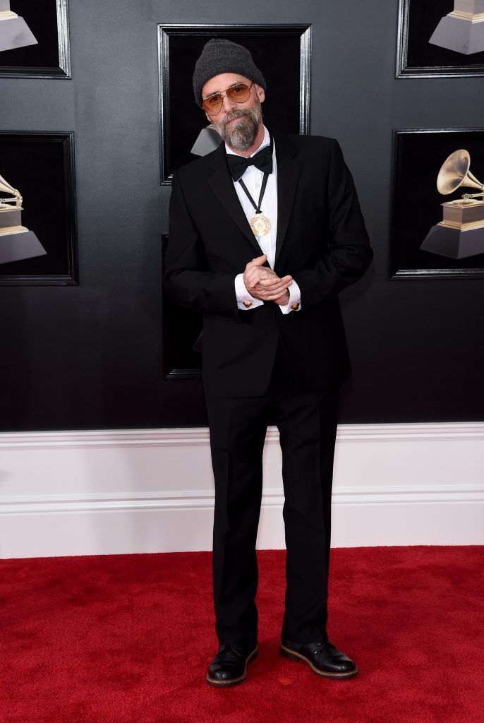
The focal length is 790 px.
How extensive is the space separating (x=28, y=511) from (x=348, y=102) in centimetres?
235

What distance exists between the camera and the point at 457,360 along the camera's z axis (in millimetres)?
3701

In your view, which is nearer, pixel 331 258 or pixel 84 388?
pixel 331 258

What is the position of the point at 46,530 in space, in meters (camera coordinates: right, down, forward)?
(-0.91, 0.79, 3.66)

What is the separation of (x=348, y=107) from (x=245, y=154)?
1.06m

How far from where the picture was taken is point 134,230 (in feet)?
11.5

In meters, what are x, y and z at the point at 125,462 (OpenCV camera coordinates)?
(-0.54, 0.47, 3.67)

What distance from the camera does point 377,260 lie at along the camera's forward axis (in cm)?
359

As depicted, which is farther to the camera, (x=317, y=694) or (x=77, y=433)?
(x=77, y=433)

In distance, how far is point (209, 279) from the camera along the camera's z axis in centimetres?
252

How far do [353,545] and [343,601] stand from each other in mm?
580

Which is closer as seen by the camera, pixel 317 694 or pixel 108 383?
pixel 317 694

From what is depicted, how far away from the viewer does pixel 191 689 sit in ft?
8.44

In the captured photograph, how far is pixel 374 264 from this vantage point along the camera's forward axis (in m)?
3.58

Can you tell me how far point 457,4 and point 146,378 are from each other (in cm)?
213

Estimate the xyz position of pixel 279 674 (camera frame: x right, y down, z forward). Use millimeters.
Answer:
(127, 1052, 2648)

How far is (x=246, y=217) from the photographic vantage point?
2537 millimetres

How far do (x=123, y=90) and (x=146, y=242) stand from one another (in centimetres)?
65

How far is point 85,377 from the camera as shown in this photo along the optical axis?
361 centimetres

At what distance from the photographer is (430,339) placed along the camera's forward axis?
3.68m

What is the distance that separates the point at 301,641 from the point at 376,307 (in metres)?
1.58
